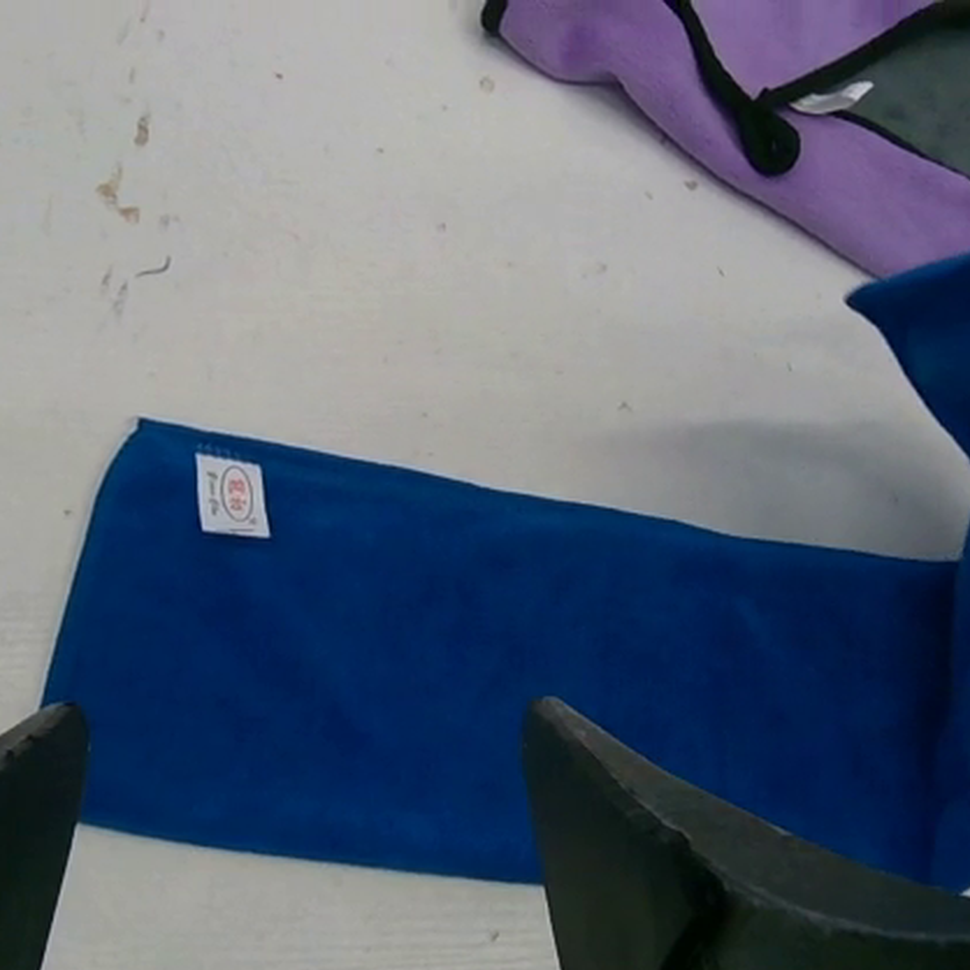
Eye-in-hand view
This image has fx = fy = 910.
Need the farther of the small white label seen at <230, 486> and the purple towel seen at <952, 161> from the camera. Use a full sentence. For the small white label seen at <230, 486> versus the purple towel seen at <952, 161>, the deeper object is the purple towel.
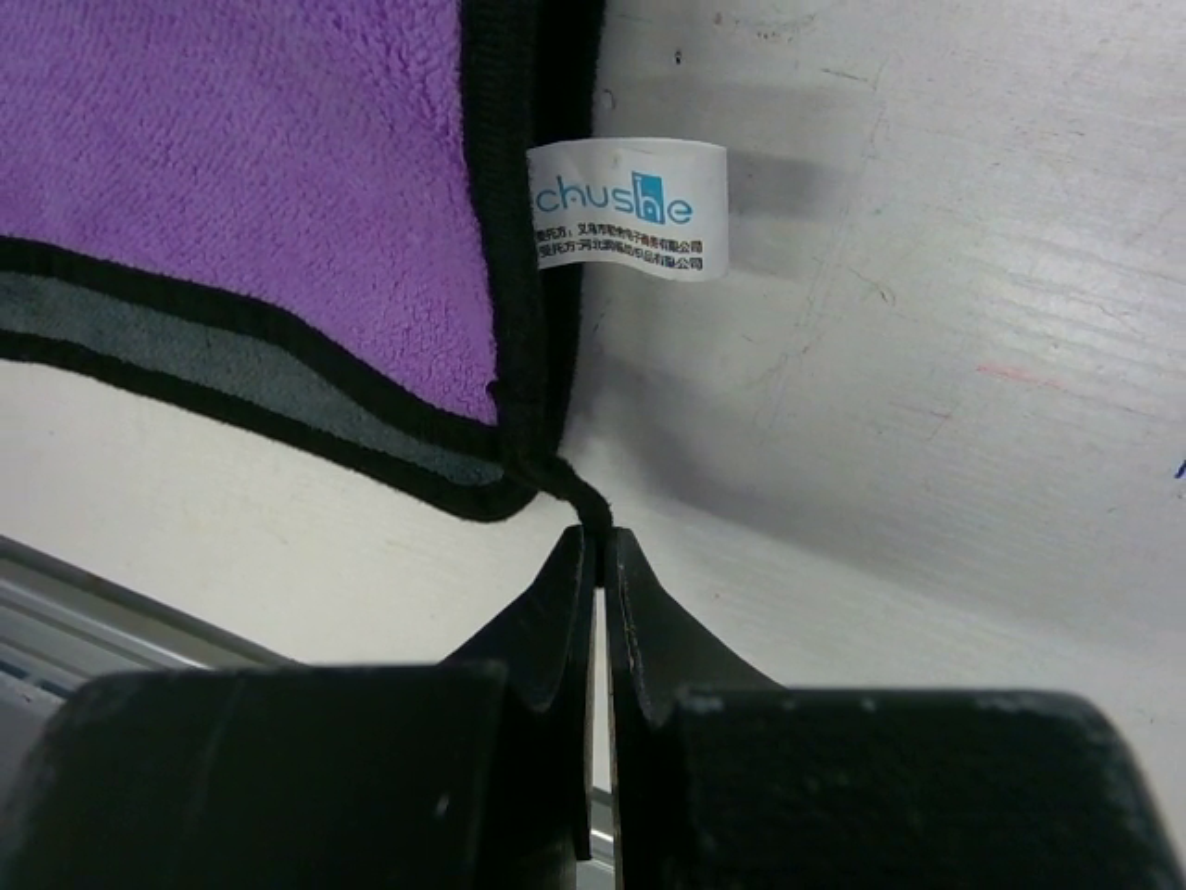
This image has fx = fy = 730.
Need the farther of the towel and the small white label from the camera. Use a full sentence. For the towel versus the small white label, the deeper object is the towel.
